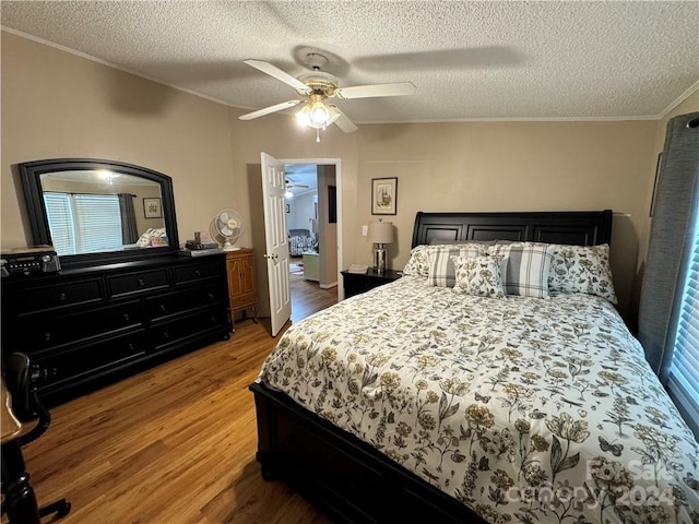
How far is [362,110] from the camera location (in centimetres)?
307

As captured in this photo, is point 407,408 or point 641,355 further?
point 641,355

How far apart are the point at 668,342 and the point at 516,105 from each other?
81.8 inches

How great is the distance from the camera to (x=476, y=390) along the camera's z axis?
3.45 ft

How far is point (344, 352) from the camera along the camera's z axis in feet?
4.49

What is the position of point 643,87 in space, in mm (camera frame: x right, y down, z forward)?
(2043, -1209, 2092)

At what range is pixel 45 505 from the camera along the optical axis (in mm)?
1428

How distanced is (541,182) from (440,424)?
2796 mm

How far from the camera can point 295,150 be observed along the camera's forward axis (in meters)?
3.62

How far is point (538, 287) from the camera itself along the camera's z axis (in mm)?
2170

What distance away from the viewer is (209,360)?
2836 millimetres

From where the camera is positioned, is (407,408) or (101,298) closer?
(407,408)

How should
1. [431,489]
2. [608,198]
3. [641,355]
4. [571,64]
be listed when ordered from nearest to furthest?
[431,489] < [641,355] < [571,64] < [608,198]

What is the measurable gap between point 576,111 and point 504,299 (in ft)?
6.23

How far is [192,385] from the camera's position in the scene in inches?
96.3

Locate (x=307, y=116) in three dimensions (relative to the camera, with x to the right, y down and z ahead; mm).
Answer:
(-274, -950, 1964)

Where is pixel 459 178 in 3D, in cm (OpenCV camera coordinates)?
(117, -89, 322)

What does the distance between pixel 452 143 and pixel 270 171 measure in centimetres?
197

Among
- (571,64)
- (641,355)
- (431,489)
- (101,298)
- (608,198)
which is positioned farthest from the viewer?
(608,198)

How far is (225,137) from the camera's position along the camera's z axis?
3477mm

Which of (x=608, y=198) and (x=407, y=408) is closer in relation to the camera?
(x=407, y=408)

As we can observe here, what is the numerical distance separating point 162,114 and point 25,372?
2636 millimetres

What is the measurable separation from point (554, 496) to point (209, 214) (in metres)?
3.54
